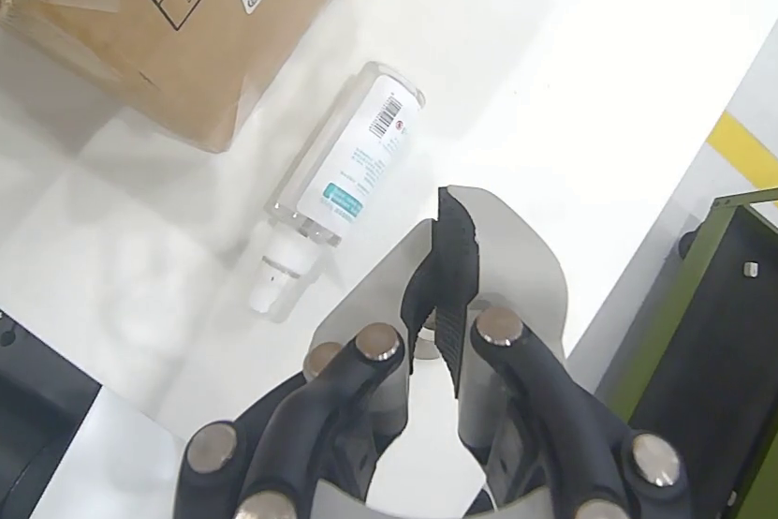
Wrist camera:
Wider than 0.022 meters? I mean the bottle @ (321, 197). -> Yep.
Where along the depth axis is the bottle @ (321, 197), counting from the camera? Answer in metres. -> 0.225
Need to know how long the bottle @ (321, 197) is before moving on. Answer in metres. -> 0.140
